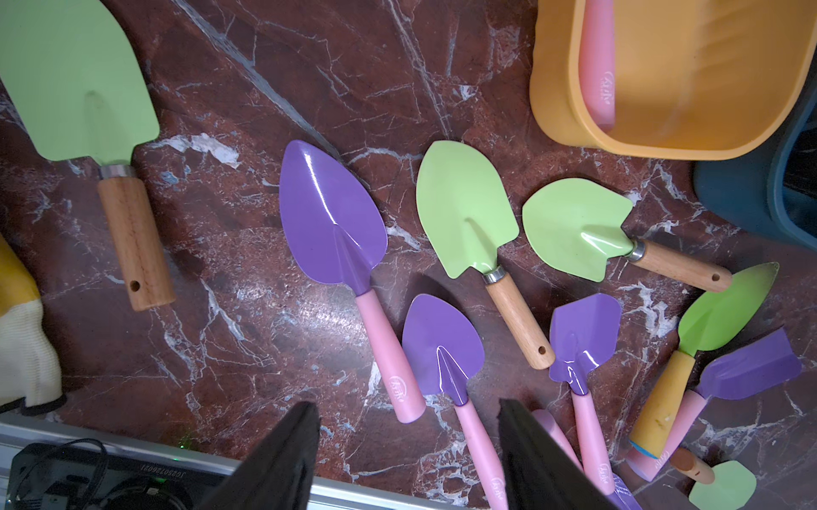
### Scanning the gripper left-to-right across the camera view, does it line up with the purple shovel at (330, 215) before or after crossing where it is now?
before

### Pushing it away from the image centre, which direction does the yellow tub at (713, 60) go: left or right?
right

